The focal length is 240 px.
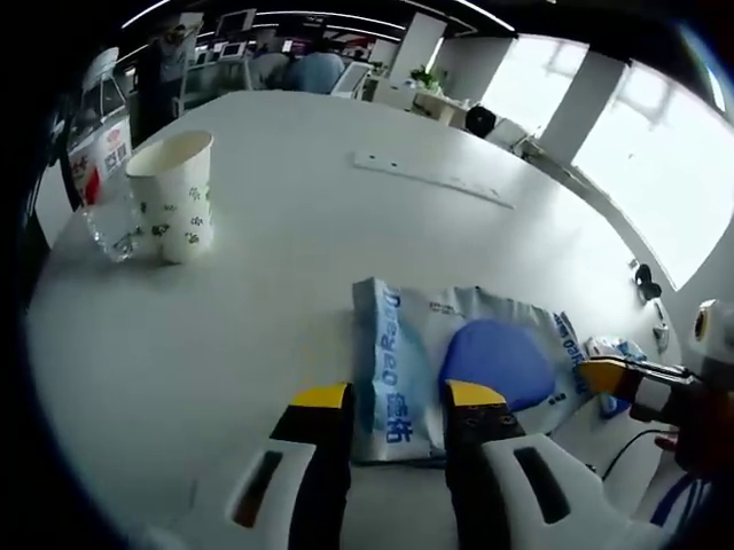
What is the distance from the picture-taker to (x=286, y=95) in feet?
1.708

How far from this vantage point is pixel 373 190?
0.262 metres

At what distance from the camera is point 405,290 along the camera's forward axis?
6.38 inches

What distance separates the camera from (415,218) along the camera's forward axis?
25.2cm

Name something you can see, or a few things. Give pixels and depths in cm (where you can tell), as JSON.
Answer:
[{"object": "blue-and-white wipes pack", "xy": [401, 344], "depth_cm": 14.2}, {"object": "white strip", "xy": [430, 178], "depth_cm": 33.8}, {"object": "paper cup", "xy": [172, 195]}, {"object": "white table", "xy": [275, 309], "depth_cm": 14.1}, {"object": "clear glass", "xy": [109, 230]}]

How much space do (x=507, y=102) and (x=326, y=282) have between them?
4188 mm

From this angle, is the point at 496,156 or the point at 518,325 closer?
the point at 518,325

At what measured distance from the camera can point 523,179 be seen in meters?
0.600

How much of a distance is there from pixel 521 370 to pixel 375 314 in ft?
0.386

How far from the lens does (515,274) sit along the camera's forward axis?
250 mm

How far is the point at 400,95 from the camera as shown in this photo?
7.497 feet

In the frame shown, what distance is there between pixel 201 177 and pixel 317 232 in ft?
0.352

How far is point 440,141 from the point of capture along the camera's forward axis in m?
0.528

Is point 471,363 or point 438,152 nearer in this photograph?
point 471,363

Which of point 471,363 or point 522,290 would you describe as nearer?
point 471,363

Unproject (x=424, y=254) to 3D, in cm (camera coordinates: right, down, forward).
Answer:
(3.1, -2.5, 21.8)

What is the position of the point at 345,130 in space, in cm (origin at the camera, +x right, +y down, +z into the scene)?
(-8.3, -28.5, 38.6)

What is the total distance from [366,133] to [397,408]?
0.453 metres
